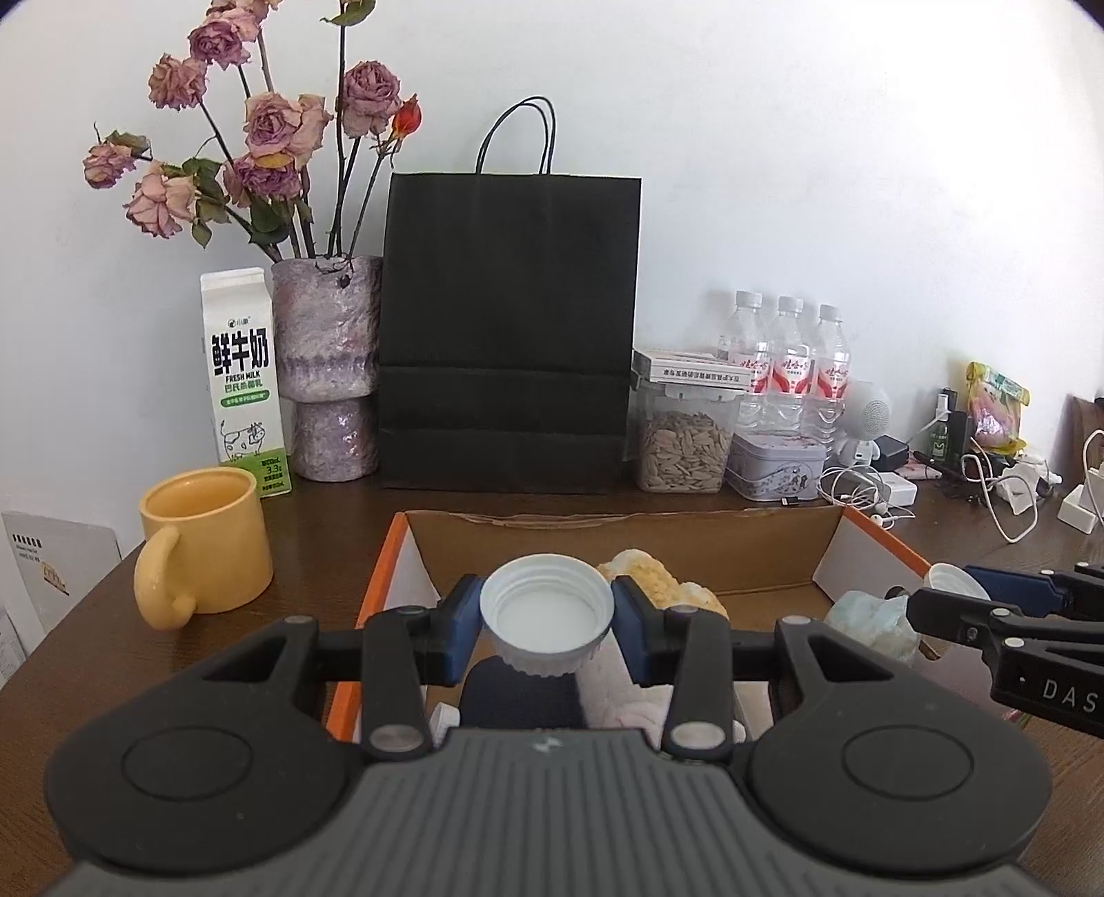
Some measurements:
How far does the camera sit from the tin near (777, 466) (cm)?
It's roughly 52.9 cm from the lens.

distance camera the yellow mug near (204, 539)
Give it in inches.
Close to 11.0 in.

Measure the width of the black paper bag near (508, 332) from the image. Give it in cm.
It's about 25.3 cm across.

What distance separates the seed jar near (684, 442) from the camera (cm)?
Its depth is about 53.0 cm.

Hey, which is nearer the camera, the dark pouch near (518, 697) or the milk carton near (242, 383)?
Closer: the dark pouch

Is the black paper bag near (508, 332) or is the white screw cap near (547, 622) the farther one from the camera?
The black paper bag sits farther back.

